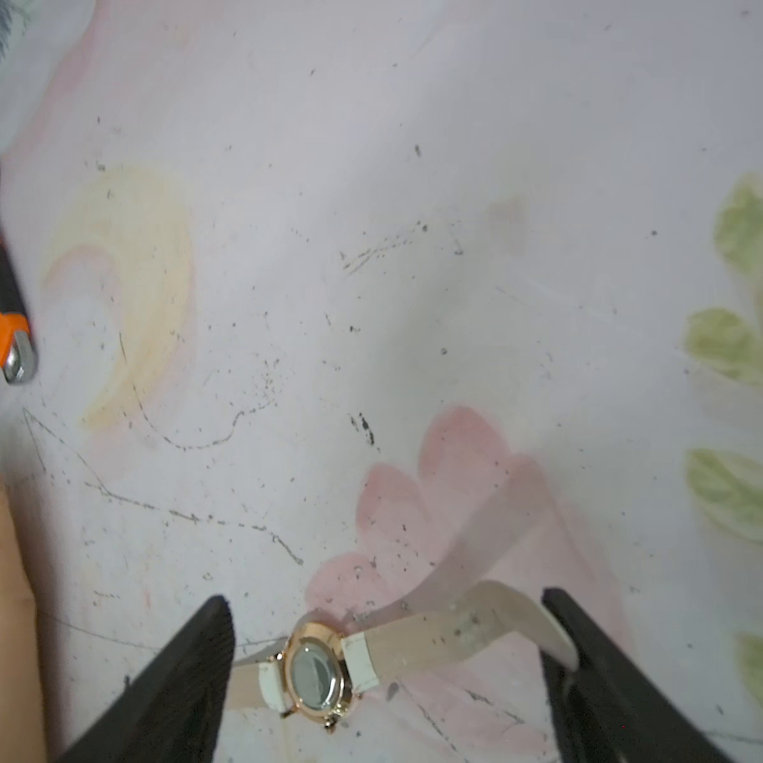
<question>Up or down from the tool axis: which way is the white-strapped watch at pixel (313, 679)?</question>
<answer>down</answer>
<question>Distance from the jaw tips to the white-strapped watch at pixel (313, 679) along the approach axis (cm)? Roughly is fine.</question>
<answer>4 cm</answer>
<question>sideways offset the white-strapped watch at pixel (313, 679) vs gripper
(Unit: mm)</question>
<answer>27 mm left</answer>
